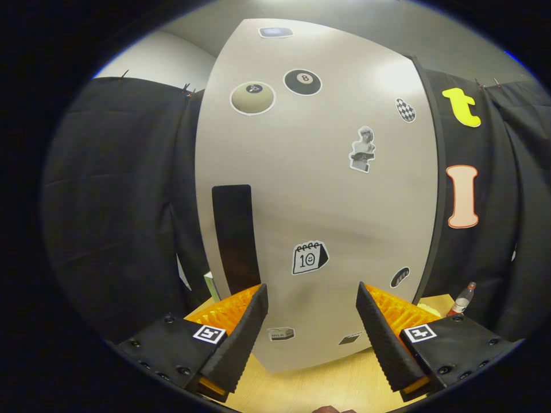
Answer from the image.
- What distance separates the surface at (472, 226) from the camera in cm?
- roughly 46.9 centimeters
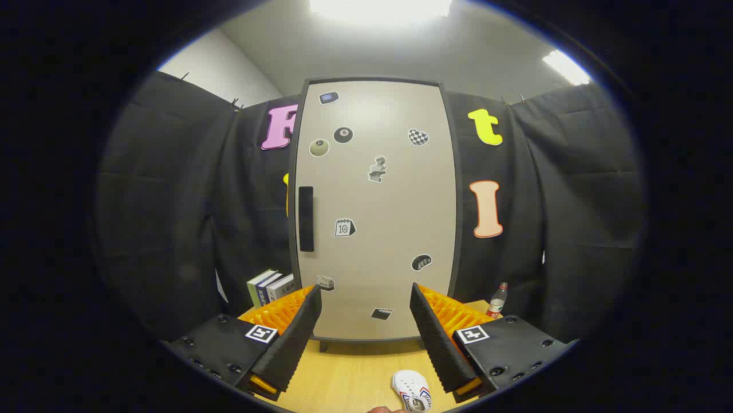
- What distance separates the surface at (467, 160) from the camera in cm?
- roughly 82.2 centimeters
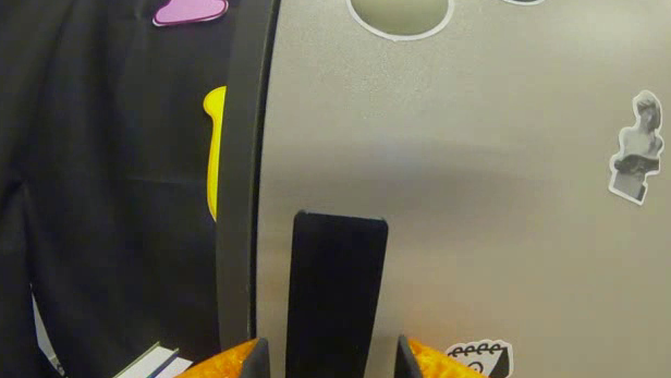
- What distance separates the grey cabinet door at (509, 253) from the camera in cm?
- roughly 13.9 centimeters
